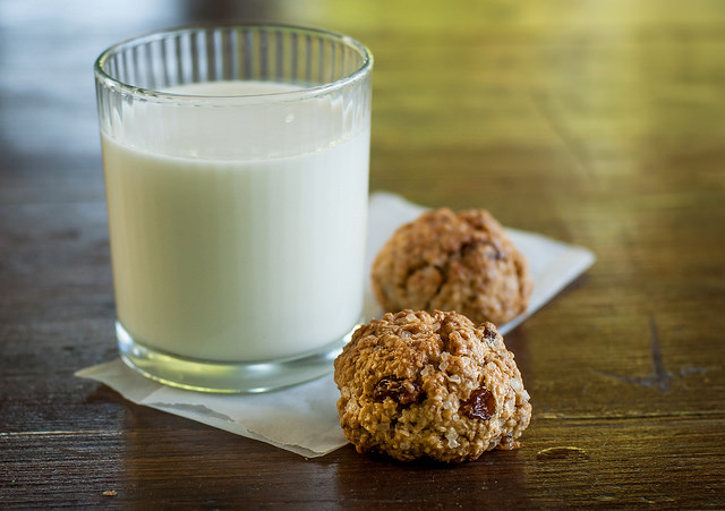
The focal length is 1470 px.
1. depth of the surface at (x=574, y=408)
No need to be exact.
about 43 cm
2. What's the depth to the white milk at (x=236, y=241)? No need to be exact.
about 41 cm
3. How far is the glass base from where the picture was taken? No need to be exact.
about 43 cm
4. The glass rim is how far from the camera? No need to be exact.
about 40 cm
5. What's the z-distance of the white paper napkin from the camera? No need to be exact.
about 43 cm
